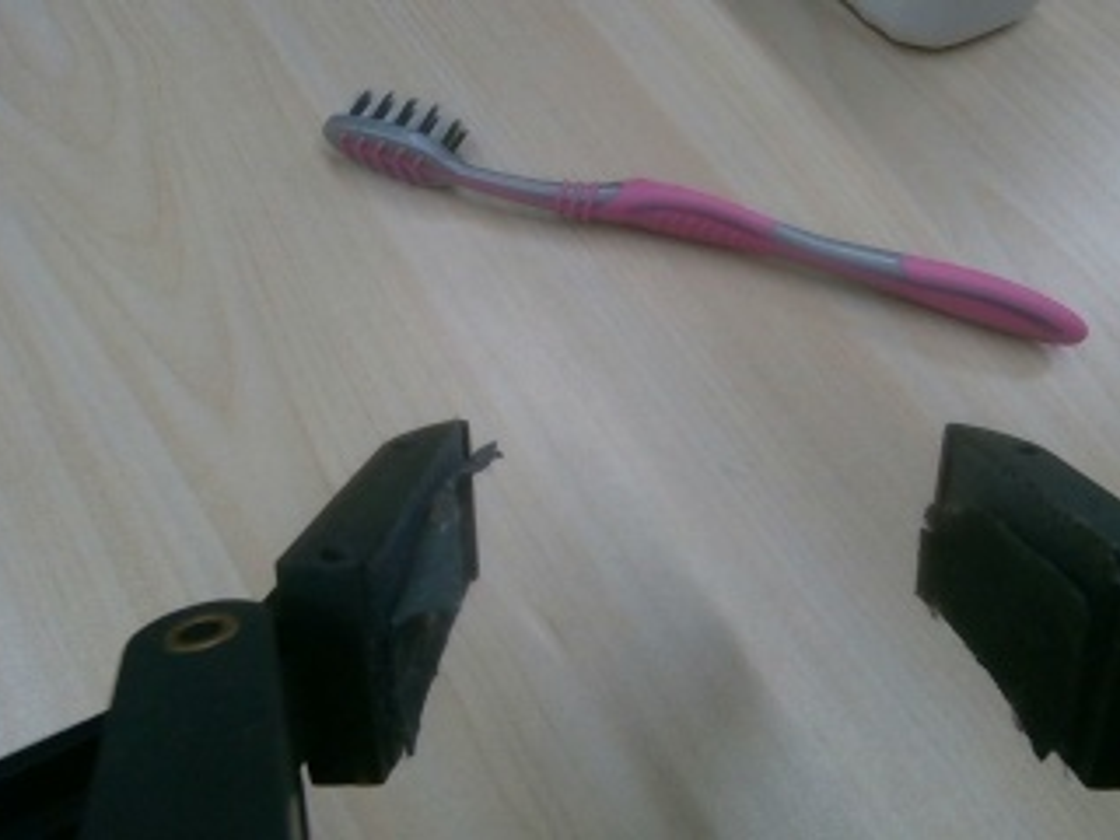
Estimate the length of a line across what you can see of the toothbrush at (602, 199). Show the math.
Actual size ~ 18.4 cm
Edges: (330, 117), (1074, 342)
Size in pixels = sqrt((1074 - 330)**2 + (342 - 117)**2) = 777 px
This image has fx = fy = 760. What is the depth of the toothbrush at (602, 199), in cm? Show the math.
Distance = focal length * actual size / size in pixels = 760 * 18.4 / 777 = 18.0 cm
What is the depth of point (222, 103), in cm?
18.5
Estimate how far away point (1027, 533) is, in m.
0.080
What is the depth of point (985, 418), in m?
0.177
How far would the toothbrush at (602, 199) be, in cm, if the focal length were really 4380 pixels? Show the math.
Distance = focal length * actual size / size in pixels = 4380 * 18.4 / 777 = 103.7 cm
